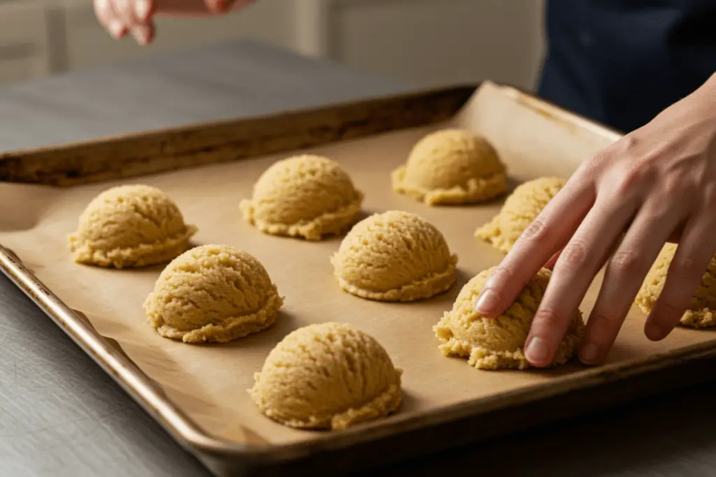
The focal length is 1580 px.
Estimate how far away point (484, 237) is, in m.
0.84
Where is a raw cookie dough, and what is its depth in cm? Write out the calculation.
Position in the image: (327, 378)
Endpoints: (248, 390), (400, 376)
Span in pixels = √((400 - 248)² + (390 - 376)²) = 153 px
Actual span ≈ 6.1 cm
Distance from the camera = focal length × actual span / span in pixels = 1580 × 6.1 / 153 = 63.0 cm
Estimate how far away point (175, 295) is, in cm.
72.3
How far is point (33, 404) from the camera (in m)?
0.65
